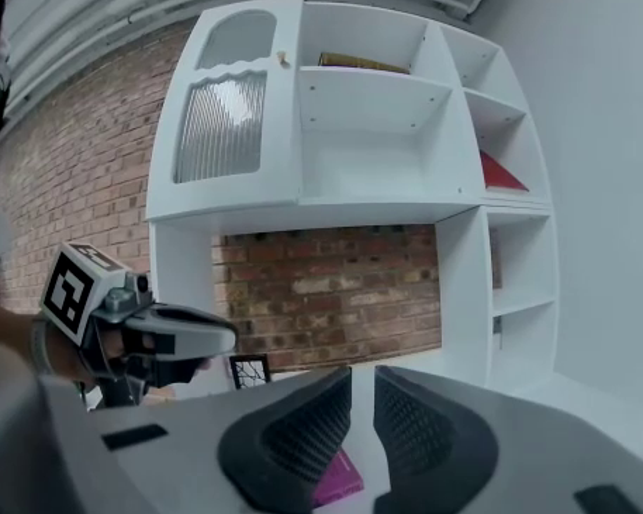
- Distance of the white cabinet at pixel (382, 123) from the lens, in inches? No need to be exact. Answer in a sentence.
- From the viewpoint of this photo, the white cabinet at pixel (382, 123) is 23 inches away.
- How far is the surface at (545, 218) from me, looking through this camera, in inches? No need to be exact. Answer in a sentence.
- Relative to the camera, the surface at (545, 218) sits at a depth of 15 inches.
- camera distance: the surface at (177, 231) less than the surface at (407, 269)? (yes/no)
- yes
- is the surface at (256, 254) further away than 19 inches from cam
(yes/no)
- yes
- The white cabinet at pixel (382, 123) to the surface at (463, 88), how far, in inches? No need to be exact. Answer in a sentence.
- The actual distance between the white cabinet at pixel (382, 123) and the surface at (463, 88) is close to 10 inches.
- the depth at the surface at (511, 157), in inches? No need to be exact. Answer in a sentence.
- The surface at (511, 157) has a depth from the camera of 19 inches.
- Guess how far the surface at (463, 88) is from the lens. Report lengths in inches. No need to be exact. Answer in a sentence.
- The surface at (463, 88) appears at a camera distance of 16 inches.
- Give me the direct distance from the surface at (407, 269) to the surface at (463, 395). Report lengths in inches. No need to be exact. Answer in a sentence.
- The straight-line distance between the surface at (407, 269) and the surface at (463, 395) is 26 inches.
